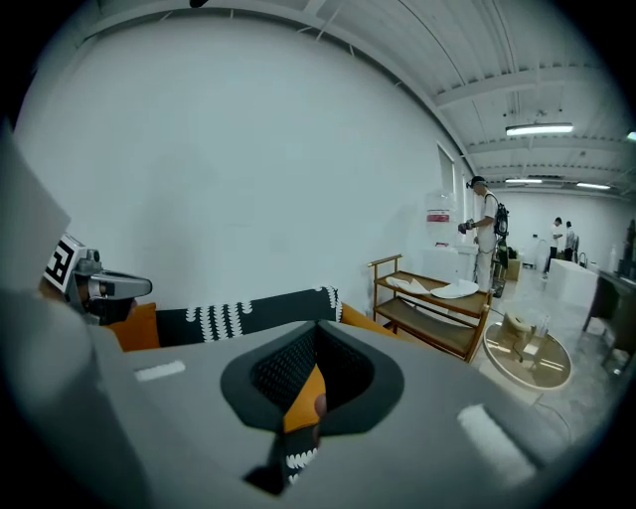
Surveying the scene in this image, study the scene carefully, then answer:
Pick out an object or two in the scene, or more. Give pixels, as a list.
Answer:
- orange cushion (134,329)

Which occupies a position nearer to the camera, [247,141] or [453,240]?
[247,141]

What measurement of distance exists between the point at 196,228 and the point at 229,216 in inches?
6.09

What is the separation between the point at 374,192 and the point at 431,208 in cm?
56.4

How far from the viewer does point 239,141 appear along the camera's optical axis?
0.57m

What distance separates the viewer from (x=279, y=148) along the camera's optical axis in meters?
0.67

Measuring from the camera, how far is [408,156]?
1.20 metres

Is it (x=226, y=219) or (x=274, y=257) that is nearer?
(x=226, y=219)

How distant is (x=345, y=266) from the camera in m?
0.95

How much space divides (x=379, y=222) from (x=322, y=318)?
770 mm

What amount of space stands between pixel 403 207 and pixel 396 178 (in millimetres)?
260

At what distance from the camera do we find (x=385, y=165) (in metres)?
1.03

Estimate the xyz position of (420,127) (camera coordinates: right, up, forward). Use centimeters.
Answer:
(124.5, 147.9, 131.5)

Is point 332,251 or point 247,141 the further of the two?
point 332,251

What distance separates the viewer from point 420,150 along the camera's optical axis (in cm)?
131.3

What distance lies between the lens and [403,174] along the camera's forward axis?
1171 millimetres

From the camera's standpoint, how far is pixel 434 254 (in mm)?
1061

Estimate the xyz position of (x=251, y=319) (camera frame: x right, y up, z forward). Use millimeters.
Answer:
(-306, -324, 629)
